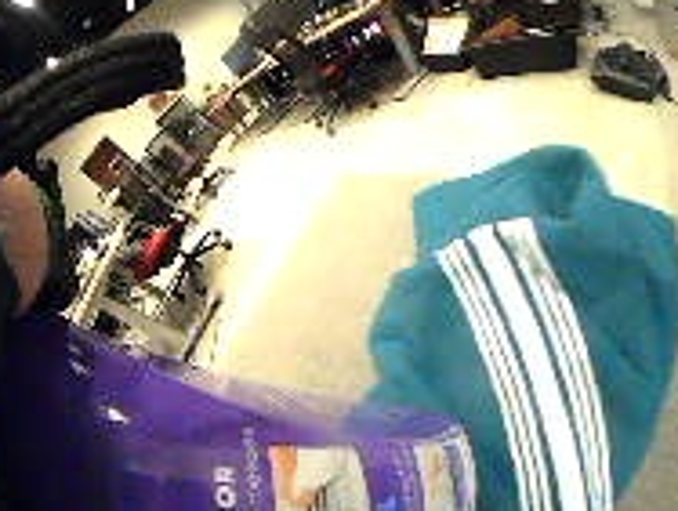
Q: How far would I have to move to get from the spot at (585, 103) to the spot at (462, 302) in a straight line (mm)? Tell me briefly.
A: Measured in 3D, the distance from the spot at (585, 103) to the spot at (462, 302) is 1215 millimetres.
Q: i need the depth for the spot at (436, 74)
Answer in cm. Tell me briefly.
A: The depth of the spot at (436, 74) is 156.4 centimetres.
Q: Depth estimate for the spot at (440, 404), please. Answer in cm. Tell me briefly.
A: The depth of the spot at (440, 404) is 17.8 centimetres.
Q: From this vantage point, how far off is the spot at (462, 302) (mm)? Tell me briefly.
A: Relative to the camera, the spot at (462, 302) sits at a depth of 181 millimetres.
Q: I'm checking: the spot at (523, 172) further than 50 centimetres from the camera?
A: no
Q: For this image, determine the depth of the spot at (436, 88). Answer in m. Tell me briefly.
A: The spot at (436, 88) has a depth from the camera of 1.460 metres.
